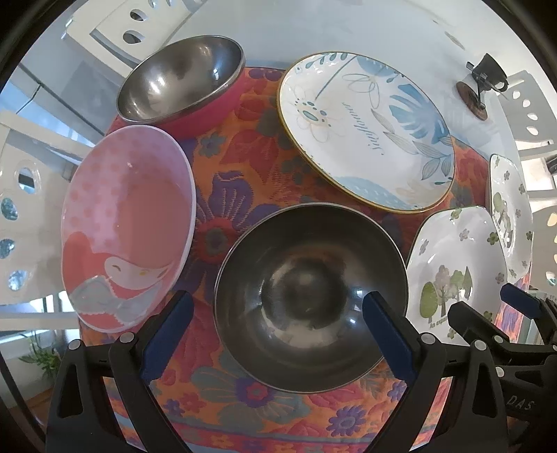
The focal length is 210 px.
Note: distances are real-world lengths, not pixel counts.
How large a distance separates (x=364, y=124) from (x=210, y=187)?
0.488 ft

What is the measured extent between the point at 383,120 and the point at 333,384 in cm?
22.2

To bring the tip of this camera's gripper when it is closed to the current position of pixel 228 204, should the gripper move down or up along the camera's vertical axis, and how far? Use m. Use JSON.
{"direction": "up", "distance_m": 0.057}

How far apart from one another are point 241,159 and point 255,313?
0.120 meters

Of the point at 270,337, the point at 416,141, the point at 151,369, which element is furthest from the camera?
the point at 416,141

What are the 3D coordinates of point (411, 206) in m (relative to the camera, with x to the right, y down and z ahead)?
(0.108, -0.021, 0.146)

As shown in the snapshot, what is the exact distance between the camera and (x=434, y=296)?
0.488ft

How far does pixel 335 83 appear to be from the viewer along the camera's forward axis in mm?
172

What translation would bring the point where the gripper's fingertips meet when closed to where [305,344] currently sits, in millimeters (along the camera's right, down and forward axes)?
(20, 41, 0)

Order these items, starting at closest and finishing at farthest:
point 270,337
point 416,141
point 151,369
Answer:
point 151,369 < point 270,337 < point 416,141

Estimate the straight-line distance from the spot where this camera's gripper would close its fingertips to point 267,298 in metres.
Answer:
0.012

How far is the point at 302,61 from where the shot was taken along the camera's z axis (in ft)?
0.536

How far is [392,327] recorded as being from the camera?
7.7 centimetres

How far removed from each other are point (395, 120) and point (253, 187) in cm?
15.7

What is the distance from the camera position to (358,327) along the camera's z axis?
12.7 centimetres

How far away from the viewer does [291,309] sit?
138 mm

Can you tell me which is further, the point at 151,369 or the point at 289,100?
the point at 289,100

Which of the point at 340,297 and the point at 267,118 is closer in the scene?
the point at 340,297

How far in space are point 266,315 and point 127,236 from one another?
0.127m

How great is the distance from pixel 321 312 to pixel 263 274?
4.8cm

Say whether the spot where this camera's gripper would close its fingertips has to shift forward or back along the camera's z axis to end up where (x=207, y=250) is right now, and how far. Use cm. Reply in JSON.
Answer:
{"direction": "forward", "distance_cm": 2.6}

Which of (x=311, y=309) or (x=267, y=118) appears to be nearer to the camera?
(x=311, y=309)

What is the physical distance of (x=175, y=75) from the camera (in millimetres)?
160

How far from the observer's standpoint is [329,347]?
0.416 feet

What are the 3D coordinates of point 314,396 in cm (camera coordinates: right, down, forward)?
(3.3, 14.0, 14.2)

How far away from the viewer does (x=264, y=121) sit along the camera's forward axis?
0.175m

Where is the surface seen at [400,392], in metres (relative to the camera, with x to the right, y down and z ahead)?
(0.119, 0.154, 0.137)
